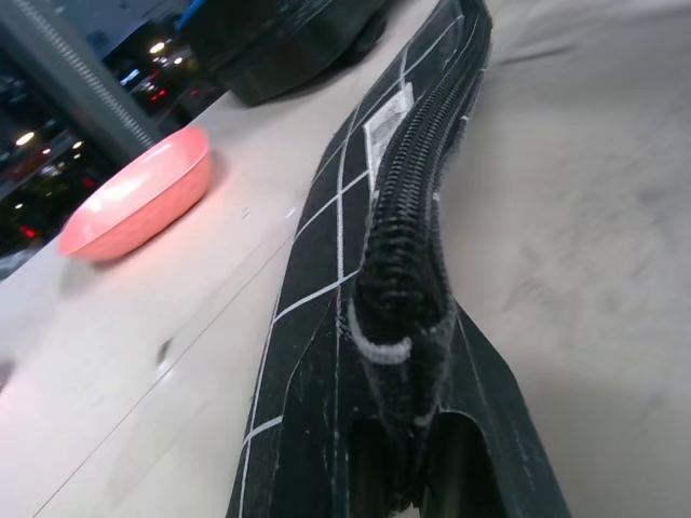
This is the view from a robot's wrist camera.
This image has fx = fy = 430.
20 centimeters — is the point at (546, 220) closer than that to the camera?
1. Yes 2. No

1

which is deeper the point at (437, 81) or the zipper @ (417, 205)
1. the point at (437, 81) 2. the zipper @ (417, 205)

1

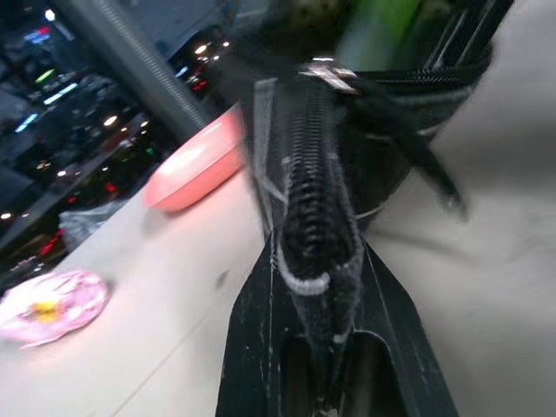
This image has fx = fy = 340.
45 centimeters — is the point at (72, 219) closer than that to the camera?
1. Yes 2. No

2

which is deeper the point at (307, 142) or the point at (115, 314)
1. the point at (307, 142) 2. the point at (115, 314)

2

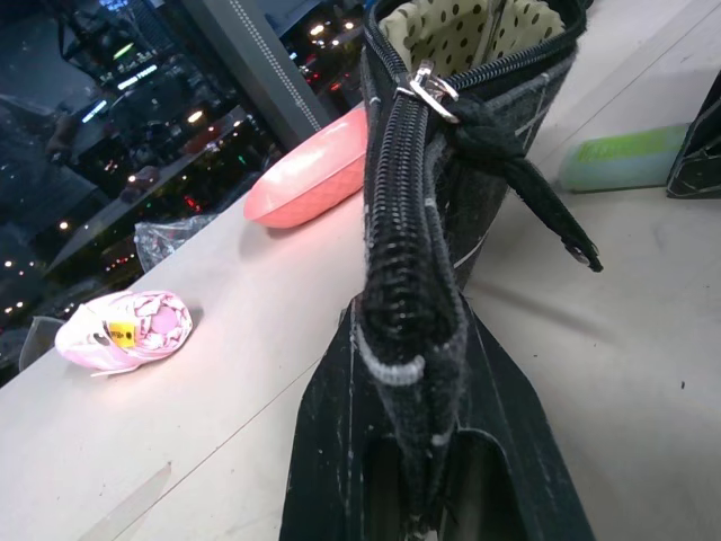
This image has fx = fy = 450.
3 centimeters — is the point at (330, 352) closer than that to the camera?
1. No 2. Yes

1

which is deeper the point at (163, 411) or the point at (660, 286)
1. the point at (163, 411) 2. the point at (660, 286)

1

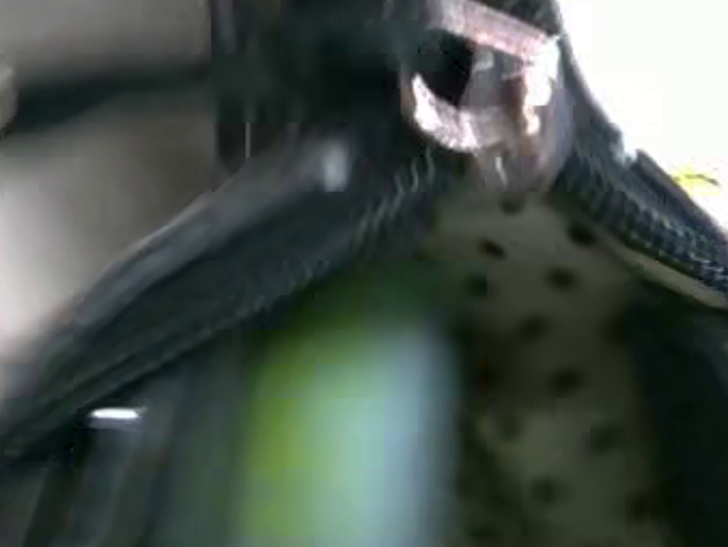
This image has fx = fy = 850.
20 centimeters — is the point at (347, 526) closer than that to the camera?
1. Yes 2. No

1

